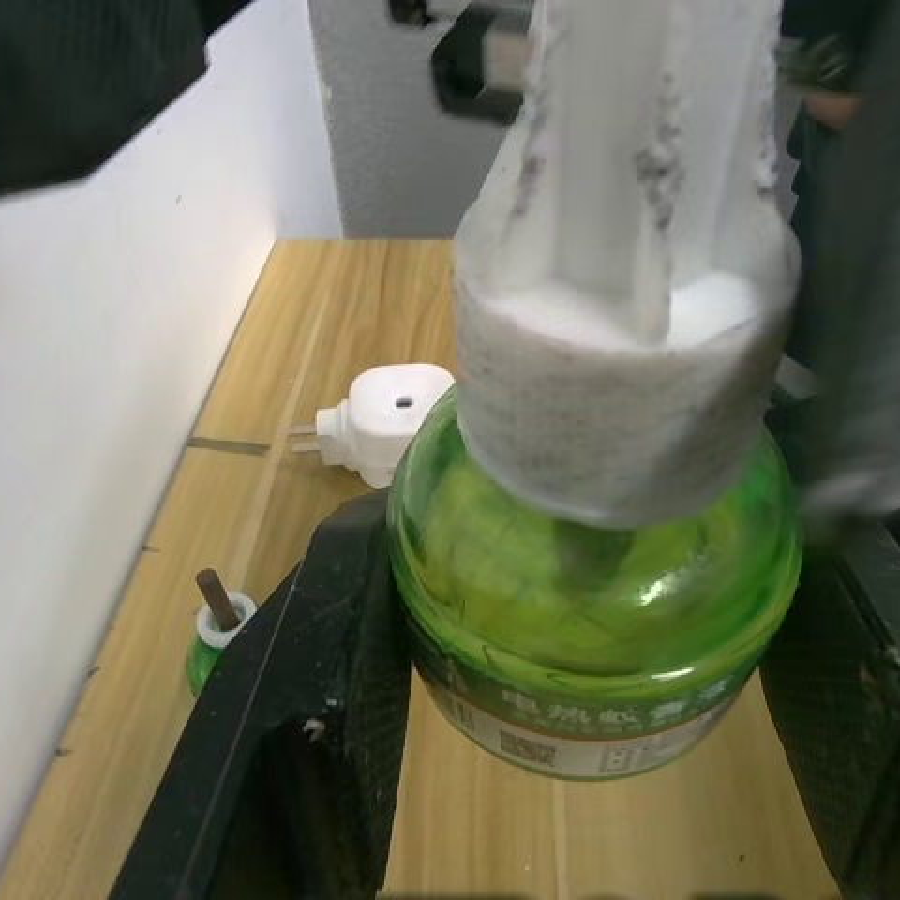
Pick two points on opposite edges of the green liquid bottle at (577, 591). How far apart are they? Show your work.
Real size ≈ 3.6 cm
Opposite edges: (392, 566), (782, 619)
Size in pixels = √((782 − 392)² + (619 − 566)²) = 394 px
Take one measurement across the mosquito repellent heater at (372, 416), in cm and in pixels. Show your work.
Real size ≈ 6.2 cm
Opposite edges: (342, 465), (406, 364)
Size in pixels = √((406 − 342)² + (465 − 364)²) = 120 px
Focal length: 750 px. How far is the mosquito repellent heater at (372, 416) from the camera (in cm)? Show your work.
Distance from the camera = focal length × real size ÷ size in pixels = 750 × 6.2 ÷ 120 = 38.8 cm
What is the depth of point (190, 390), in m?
0.42
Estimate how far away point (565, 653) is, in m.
0.06
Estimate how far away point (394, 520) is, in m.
0.07
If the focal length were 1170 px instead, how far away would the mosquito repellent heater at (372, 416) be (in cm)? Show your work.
Distance from the camera = focal length × real size ÷ size in pixels = 1170 × 6.2 ÷ 120 = 60.5 cm
